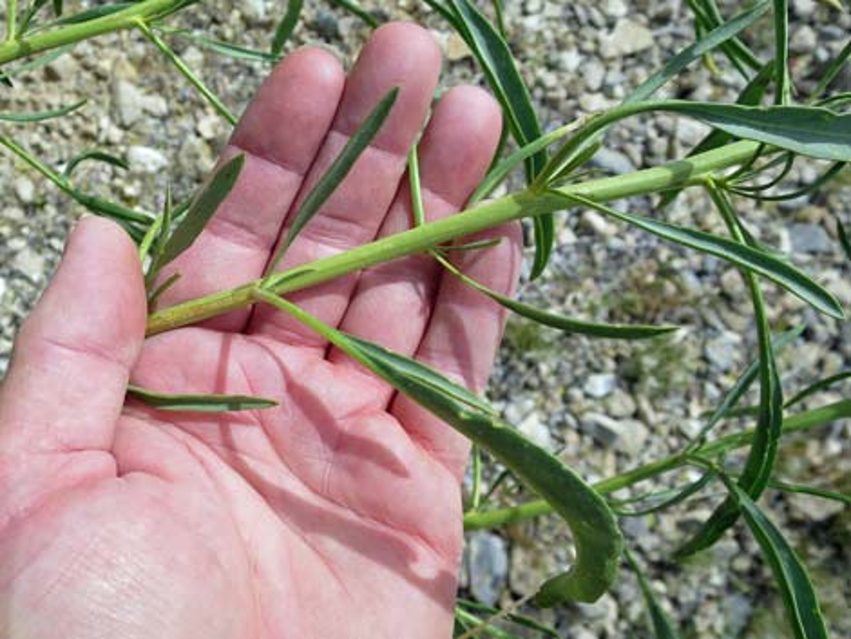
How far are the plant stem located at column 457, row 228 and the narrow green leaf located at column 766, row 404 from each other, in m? It's about 0.088 m.
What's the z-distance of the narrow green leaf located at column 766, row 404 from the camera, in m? 0.388 m, roughly.
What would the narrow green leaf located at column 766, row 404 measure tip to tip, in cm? Around 8.5 cm, longest side.
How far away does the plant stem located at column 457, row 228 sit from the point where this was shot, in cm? It's 39.8 cm away.
